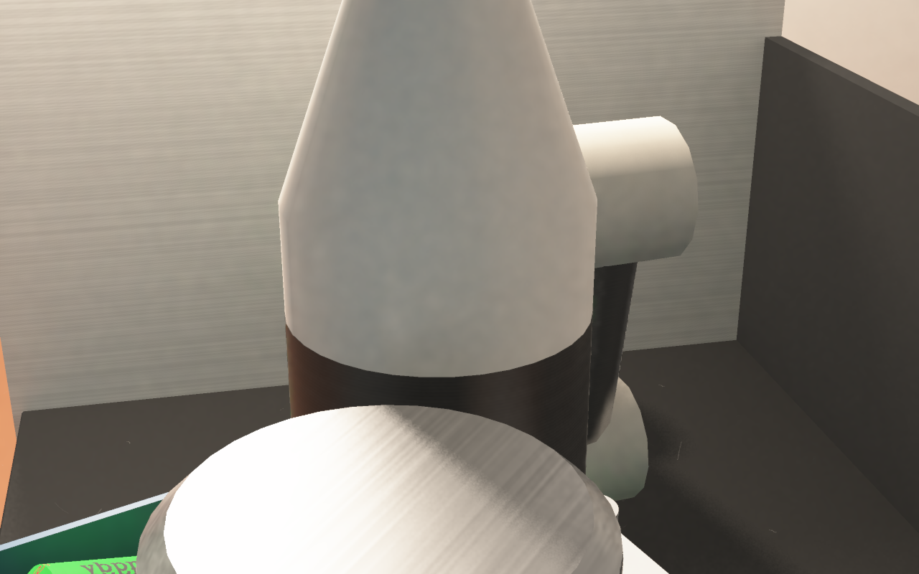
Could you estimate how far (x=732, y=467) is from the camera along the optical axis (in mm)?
1335

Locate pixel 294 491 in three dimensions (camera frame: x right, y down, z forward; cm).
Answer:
(-2.3, 2.8, 18.1)

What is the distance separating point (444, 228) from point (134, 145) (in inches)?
46.98

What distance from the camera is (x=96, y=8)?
1291 mm

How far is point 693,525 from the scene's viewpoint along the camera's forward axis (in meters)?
1.239

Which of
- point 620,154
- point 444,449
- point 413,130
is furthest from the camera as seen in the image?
point 620,154

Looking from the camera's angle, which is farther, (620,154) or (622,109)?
(622,109)

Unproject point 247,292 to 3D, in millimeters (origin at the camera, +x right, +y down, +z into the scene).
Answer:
(-237, 6, 1445)

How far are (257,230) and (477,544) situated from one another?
127.4 centimetres

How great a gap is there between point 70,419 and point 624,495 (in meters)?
0.693

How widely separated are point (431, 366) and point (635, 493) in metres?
0.821

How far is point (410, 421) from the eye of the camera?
0.198 meters

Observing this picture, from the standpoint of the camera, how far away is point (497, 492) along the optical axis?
18.0 cm

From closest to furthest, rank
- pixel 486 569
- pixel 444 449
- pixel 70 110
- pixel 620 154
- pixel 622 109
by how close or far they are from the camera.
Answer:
1. pixel 486 569
2. pixel 444 449
3. pixel 620 154
4. pixel 70 110
5. pixel 622 109

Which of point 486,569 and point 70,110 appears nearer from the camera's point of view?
point 486,569

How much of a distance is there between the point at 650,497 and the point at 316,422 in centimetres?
112.1

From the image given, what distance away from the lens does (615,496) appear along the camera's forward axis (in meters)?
1.013

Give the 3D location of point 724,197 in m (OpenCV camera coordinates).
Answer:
(0.312, -0.105, 1.527)

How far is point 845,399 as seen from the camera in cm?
134.6

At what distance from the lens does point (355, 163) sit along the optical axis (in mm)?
220

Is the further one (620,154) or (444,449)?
(620,154)

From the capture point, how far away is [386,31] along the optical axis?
0.217 meters
